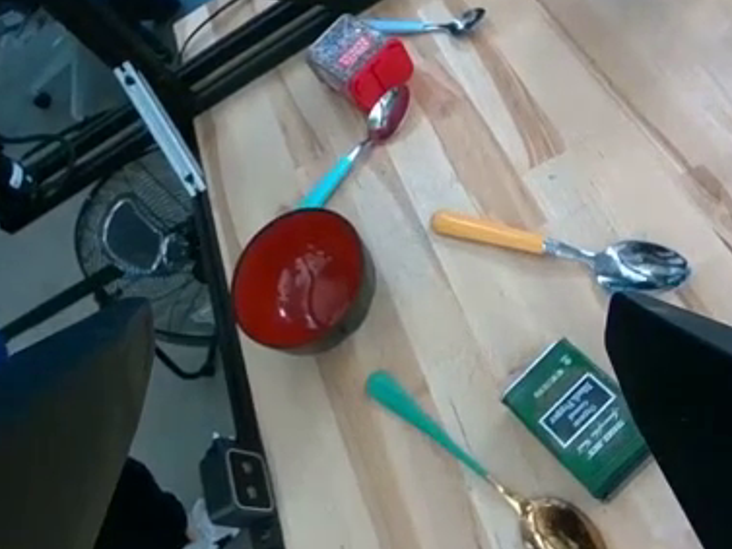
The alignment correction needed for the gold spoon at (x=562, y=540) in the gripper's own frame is 11.8 centimetres to the right and 24.0 centimetres down.
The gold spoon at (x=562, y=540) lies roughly 32.0 centimetres from the fingertips.
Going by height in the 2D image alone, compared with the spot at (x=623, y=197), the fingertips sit lower.
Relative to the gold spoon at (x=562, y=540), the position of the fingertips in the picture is higher.
